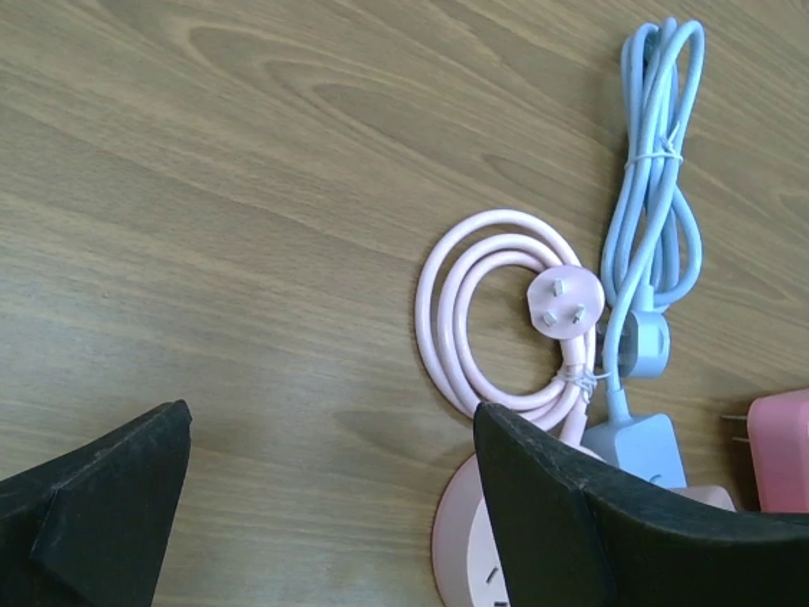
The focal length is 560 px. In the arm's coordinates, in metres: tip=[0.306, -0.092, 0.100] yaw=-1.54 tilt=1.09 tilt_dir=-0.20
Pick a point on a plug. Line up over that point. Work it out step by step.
Plug: at (778, 416)
Going straight down, the gripper lands at: (253, 422)
Gap right in the image ≈ 0.290 m
Gap up in the image ≈ 0.004 m
Image right, in the arm's axes = (cos(yaw), sin(yaw)) = (cos(-1.54), sin(-1.54)) = (0.031, -1.000)
Image up, in the arm's axes = (-sin(yaw), cos(yaw)) = (1.000, 0.031)
Move = gap right * image right + gap up * image up = 0.290 * (0.031, -1.000) + 0.004 * (1.000, 0.031) = (0.013, -0.290) m
New position = tip + move = (0.306, -0.092) + (0.013, -0.290) = (0.319, -0.382) m
Length of the move = sqrt(0.013^2 + (-0.290)^2) = 0.290 m
Lined up already (within 0.02 m)? 0.290 >= 0.02, so no
